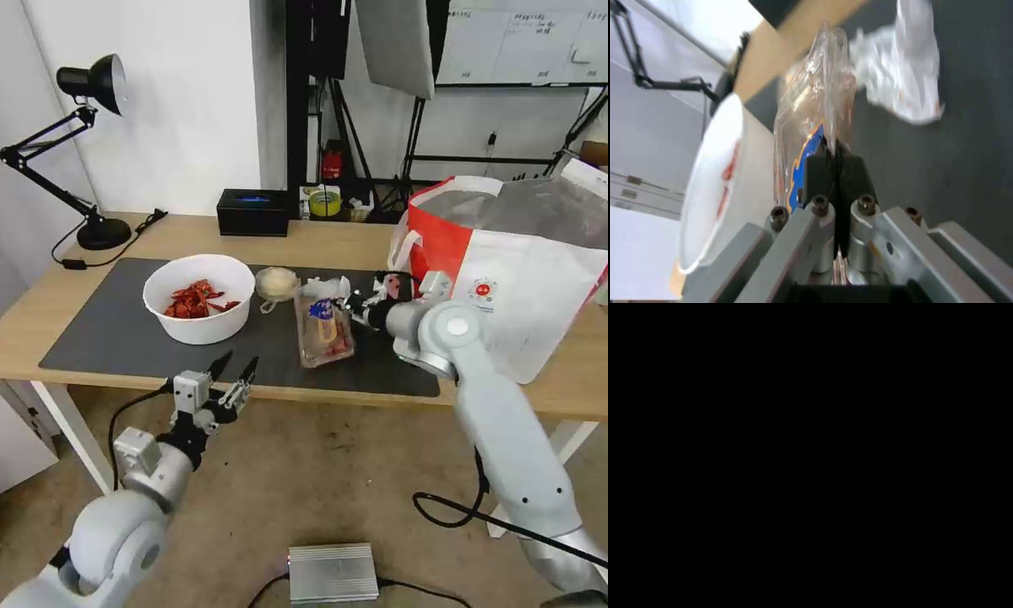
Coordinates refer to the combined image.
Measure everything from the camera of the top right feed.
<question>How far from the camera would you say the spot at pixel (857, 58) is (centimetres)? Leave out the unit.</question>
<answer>25.2</answer>
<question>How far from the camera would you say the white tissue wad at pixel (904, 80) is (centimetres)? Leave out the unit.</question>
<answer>20.3</answer>
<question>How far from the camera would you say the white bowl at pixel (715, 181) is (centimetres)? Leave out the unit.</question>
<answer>43.2</answer>
